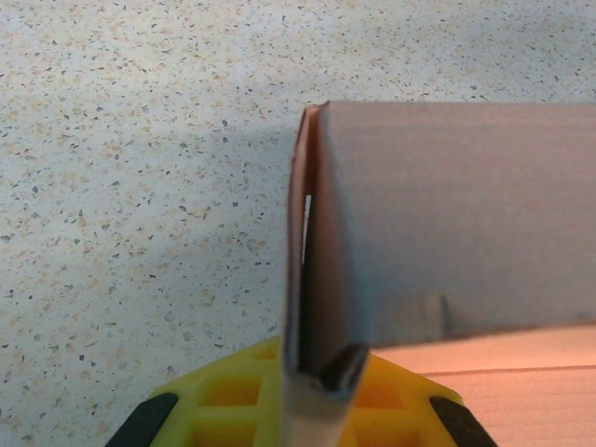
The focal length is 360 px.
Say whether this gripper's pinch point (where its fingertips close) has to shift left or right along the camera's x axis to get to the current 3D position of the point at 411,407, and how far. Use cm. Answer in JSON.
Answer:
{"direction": "right", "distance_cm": 1.7}

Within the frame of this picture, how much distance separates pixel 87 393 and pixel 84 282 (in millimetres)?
45

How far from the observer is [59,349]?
14.4cm

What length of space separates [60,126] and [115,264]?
8.7 centimetres

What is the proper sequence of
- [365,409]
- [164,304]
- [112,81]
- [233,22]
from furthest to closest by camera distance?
[233,22]
[112,81]
[164,304]
[365,409]

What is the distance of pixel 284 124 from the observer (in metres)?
0.210

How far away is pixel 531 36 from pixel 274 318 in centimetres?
29.6

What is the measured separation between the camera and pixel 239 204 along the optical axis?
0.603 ft

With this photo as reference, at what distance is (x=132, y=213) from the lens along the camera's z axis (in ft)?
0.570

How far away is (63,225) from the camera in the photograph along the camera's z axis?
167 millimetres

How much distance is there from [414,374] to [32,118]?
0.220 m

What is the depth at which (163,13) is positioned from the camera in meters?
0.238

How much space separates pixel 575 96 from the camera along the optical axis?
0.256m

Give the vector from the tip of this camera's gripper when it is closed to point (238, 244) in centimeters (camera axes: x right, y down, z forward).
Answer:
(-3.0, -2.4, 8.1)

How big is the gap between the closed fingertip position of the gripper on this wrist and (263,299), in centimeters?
7.3

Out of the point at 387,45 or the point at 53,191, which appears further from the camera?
the point at 387,45

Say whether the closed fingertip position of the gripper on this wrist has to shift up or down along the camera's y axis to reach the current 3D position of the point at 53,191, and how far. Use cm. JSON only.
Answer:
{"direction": "up", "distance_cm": 5.0}

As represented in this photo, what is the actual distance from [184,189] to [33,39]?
0.458 feet

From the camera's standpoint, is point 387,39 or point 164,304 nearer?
point 164,304

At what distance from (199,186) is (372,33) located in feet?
0.562

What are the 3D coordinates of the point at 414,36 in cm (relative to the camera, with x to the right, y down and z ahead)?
(8.5, -13.5, 26.2)

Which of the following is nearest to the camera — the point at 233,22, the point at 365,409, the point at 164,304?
the point at 365,409

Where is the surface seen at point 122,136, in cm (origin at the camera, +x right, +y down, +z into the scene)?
(-9.4, -4.6, 19.2)

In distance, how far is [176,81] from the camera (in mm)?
214

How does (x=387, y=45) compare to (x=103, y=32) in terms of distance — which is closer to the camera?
(x=103, y=32)

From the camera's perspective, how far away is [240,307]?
0.161m

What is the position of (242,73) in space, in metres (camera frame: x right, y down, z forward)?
(-0.034, -0.093, 0.223)
